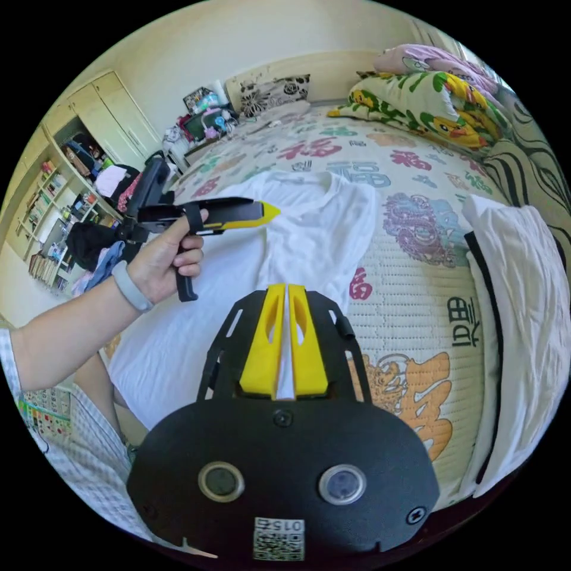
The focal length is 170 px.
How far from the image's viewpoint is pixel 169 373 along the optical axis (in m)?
0.189

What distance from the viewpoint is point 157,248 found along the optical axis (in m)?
0.143

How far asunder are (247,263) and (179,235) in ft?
0.325

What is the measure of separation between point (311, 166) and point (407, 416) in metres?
0.441

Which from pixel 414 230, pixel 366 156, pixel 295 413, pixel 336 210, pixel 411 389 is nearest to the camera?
pixel 295 413

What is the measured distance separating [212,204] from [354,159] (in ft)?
1.073

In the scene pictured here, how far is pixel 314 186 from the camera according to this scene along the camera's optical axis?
0.871ft

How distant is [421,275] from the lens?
0.151 meters

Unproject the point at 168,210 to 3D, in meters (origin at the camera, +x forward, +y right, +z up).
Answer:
(0.148, -0.132, 0.090)

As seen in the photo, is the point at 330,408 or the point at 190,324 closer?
the point at 330,408

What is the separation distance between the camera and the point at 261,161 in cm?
39.4

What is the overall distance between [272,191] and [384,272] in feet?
0.839

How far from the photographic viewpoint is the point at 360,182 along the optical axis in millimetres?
242

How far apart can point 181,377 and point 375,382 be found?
0.232 m

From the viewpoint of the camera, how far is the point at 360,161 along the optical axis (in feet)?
0.907

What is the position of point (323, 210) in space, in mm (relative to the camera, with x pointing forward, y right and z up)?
(231, 59, 121)

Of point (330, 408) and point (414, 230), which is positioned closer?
point (330, 408)

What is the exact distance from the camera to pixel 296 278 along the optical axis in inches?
7.68

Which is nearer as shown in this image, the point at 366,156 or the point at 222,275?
the point at 222,275

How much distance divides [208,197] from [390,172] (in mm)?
444

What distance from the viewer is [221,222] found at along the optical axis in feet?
0.564

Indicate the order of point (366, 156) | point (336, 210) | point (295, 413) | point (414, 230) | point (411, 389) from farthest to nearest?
point (366, 156)
point (336, 210)
point (414, 230)
point (411, 389)
point (295, 413)

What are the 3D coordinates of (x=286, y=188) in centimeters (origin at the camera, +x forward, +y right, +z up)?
(28.5, 0.3, 19.5)
